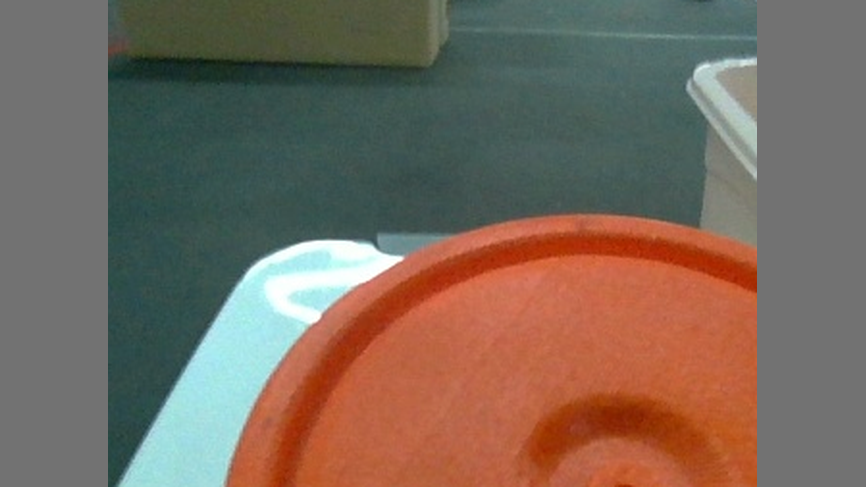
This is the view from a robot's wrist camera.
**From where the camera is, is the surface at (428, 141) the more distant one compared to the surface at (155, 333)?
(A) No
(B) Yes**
B

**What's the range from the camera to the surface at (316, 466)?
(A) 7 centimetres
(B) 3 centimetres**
A

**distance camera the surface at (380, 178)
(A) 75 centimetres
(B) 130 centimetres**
A

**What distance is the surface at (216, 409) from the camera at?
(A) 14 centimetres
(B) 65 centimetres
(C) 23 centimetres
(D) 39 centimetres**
D

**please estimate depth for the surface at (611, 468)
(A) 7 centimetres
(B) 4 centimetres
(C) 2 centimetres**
A

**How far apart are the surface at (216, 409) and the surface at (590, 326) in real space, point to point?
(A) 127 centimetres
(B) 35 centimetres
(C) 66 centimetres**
B

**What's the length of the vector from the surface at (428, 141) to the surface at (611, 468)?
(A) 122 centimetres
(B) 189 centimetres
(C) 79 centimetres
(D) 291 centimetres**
C

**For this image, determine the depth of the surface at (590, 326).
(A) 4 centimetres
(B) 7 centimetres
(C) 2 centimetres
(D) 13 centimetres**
B

